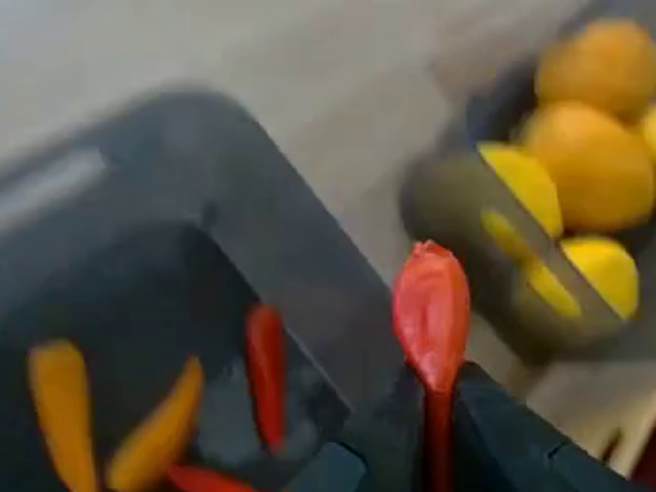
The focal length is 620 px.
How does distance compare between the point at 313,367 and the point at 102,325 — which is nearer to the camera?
the point at 102,325

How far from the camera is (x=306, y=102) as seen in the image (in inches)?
12.27

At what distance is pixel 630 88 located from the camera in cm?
31.5

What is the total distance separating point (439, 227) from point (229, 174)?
10.6 centimetres

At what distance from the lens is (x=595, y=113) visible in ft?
0.989

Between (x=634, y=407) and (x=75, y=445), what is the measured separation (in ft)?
0.694

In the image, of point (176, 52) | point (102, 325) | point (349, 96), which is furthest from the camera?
point (349, 96)

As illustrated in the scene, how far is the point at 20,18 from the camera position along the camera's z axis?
27.9 cm

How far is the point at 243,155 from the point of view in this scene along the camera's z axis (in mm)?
214

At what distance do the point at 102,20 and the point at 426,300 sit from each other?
24.9 centimetres

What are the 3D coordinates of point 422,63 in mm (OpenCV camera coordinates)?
(53, -100, 344)

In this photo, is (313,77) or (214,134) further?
(313,77)

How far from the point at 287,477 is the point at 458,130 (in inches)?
7.91

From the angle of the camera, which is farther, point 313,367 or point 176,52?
point 176,52

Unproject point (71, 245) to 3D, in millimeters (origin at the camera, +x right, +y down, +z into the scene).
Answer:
(-100, 0, 252)

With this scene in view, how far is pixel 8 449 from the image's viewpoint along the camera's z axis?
0.224 m

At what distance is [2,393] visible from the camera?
0.229 m

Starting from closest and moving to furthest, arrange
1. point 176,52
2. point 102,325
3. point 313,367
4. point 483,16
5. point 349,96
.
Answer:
1. point 102,325
2. point 313,367
3. point 176,52
4. point 349,96
5. point 483,16

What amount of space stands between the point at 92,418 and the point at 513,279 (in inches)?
7.06

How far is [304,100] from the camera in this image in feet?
1.023

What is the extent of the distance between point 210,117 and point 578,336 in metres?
0.177

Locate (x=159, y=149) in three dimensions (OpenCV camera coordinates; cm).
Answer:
(-5.7, -3.3, 21.9)

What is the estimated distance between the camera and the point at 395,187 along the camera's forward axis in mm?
313
